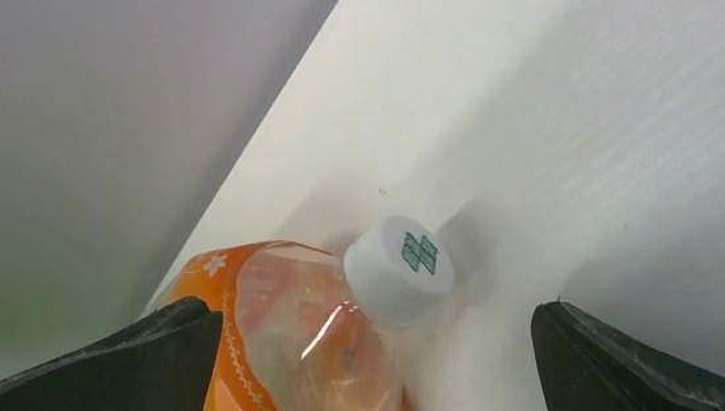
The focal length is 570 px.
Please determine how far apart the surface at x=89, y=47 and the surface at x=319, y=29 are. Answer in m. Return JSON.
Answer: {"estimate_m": 0.10}
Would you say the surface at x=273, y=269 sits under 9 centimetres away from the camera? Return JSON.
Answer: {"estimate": false}
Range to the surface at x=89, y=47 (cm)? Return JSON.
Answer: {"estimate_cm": 25}
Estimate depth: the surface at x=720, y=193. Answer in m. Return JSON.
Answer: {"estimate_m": 0.13}
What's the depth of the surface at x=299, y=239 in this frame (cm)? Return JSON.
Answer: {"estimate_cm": 26}
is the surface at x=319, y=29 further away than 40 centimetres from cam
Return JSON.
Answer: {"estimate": false}
